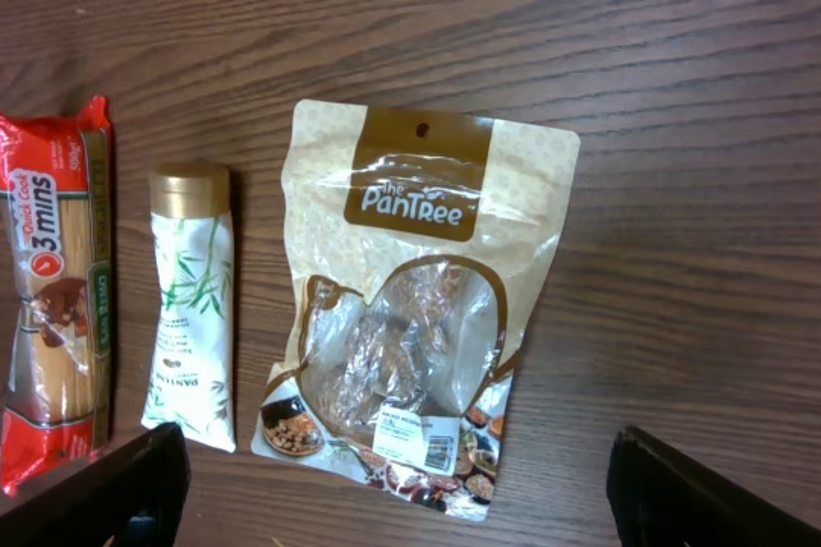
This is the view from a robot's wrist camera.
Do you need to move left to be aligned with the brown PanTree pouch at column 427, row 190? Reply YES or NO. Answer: NO
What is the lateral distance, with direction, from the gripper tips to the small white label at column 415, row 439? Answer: 11mm right, more or less.
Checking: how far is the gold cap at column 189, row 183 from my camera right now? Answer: Its depth is about 292mm.
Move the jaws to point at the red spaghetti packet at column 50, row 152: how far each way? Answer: About 233mm left and 8mm up.
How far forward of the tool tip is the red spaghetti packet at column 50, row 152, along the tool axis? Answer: 257mm more.
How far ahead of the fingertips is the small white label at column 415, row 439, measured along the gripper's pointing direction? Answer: About 146mm, forward only.
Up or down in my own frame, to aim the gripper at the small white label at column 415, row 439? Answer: Move the gripper down.
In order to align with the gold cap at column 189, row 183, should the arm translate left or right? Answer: Left!
